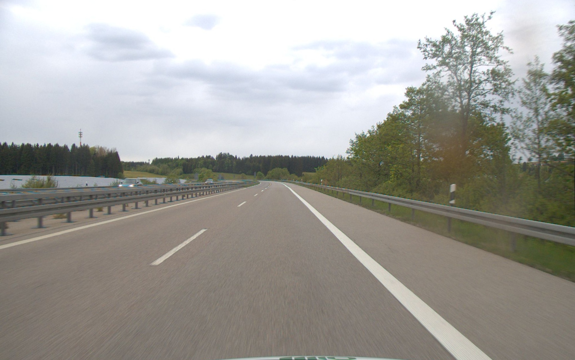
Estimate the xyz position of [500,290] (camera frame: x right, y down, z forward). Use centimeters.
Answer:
(296, 153, 687)

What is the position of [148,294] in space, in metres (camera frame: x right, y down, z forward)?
(-1.90, 1.47, 6.41)

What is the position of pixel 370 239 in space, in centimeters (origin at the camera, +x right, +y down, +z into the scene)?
(204, 154, 1260)

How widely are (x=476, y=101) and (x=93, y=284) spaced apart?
105 feet

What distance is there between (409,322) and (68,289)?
4591 mm

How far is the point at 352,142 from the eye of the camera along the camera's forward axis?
7259cm

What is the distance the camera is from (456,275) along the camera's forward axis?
26.0 ft

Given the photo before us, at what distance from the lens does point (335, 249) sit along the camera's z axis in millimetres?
10708

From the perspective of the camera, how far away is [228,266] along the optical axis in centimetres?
850

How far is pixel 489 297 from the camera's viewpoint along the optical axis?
6.45m

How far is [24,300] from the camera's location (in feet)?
19.6

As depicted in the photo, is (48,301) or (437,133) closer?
(48,301)

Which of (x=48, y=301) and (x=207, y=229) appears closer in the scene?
(x=48, y=301)

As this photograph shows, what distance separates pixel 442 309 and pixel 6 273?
6534 millimetres

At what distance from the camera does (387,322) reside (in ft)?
17.1

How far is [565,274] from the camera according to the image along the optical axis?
8237mm

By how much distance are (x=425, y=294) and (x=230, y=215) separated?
14660 millimetres

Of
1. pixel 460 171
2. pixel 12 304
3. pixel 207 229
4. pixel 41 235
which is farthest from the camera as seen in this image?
pixel 460 171

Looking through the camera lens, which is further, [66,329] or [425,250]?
[425,250]

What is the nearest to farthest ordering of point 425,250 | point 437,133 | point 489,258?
point 489,258 → point 425,250 → point 437,133

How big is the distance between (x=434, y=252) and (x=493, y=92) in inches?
884

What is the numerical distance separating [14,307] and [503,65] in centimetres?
3195

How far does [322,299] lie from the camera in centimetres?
622
